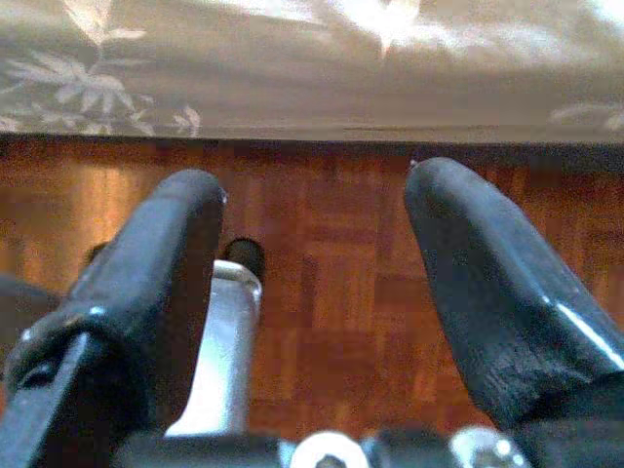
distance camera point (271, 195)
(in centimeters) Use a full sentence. The photo places point (271, 195) at a depth of 67.1 centimeters.
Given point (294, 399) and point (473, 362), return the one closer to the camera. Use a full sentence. In this photo, of point (294, 399) and point (473, 362), the one closer to the camera is point (473, 362).
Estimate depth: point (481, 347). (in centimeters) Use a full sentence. Seen from the camera, point (481, 347) lies at a depth of 6.8 centimeters.
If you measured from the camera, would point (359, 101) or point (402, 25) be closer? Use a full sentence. When point (359, 101) and point (402, 25) are compared by distance to the camera, the closer is point (402, 25).
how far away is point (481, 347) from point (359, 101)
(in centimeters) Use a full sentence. The straight-line distance between point (359, 101) and point (481, 347) is 28.5 centimeters.
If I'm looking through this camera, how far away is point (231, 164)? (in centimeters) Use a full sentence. In camera coordinates, point (231, 164) has a depth of 66.1 centimeters.
